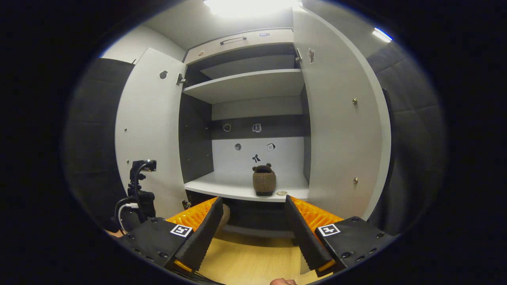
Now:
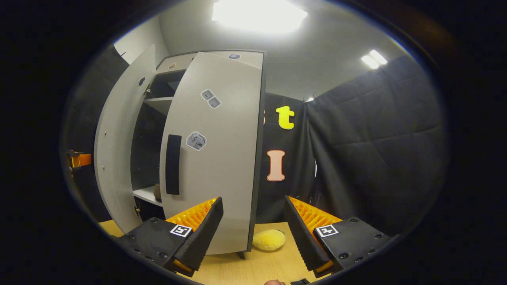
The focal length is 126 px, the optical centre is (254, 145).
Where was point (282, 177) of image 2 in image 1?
hidden
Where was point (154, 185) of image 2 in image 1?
[207, 174]
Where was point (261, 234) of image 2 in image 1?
hidden
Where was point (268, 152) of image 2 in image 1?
hidden
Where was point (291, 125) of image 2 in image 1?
hidden
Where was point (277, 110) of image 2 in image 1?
hidden
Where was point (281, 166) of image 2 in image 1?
hidden
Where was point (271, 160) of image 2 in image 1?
hidden
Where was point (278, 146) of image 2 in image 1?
hidden
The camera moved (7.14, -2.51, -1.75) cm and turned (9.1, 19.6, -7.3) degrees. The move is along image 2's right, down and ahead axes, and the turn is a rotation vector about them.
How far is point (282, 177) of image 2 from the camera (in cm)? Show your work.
Match in image 1: hidden, so can't triangulate
Depth by eye ≈ 106.7 cm
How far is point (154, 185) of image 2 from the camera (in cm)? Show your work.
Match in image 1: (207, 174)
Lens distortion: too large to triangulate
Depth by eye ≈ 47.9 cm
